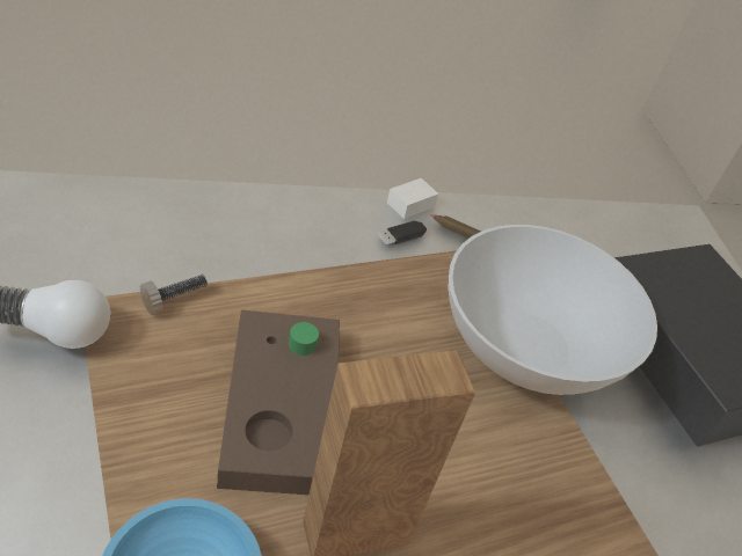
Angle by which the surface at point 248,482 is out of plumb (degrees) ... 0 degrees
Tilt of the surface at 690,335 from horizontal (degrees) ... 0 degrees
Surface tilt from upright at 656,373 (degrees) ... 0 degrees
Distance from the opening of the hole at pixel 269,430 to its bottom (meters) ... 0.010 metres
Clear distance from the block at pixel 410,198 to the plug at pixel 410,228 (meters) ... 0.011 metres
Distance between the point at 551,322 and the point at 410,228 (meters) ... 0.144 metres
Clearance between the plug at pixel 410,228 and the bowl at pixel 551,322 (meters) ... 0.074 metres
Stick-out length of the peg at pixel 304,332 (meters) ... 0.013 metres
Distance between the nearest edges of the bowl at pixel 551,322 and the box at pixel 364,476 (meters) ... 0.104 metres
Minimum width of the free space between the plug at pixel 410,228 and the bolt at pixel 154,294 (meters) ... 0.160 metres
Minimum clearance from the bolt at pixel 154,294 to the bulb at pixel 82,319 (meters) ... 0.028 metres
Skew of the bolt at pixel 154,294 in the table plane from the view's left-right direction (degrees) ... 35 degrees
